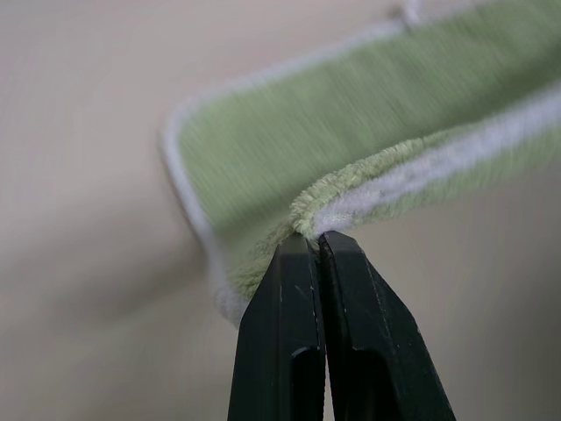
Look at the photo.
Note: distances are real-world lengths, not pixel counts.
How far would I have to move to get from the point at [348, 44] to the point at [301, 259] in a straight line? Tell me briefly. Around 8 in, point to point.
How far would I have to move to get from the point at [354, 318] to the point at [207, 211] in a straight line? Tell me briefly. Around 5 in, point to point.
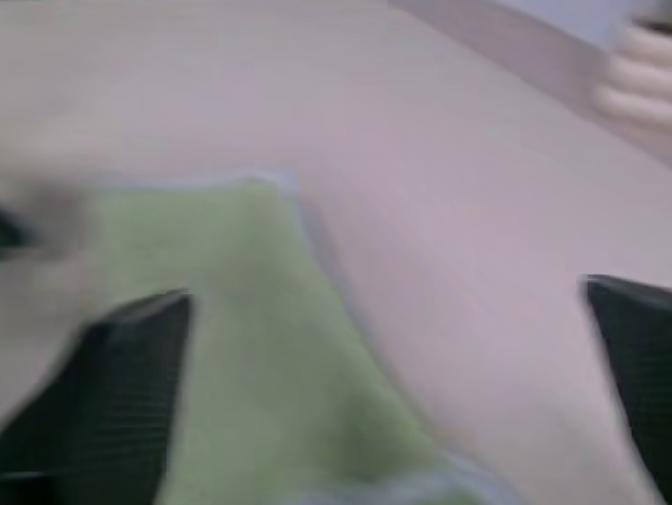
How far would I have to move to get from the point at [635, 289] to the point at [352, 319] in a straight line? Tell me briefly. Around 6 in, point to point.
How far would I have to move to get from the point at [342, 275] to the point at [297, 210] in a straight line? Tell me briefly. Around 2 in, point to point.
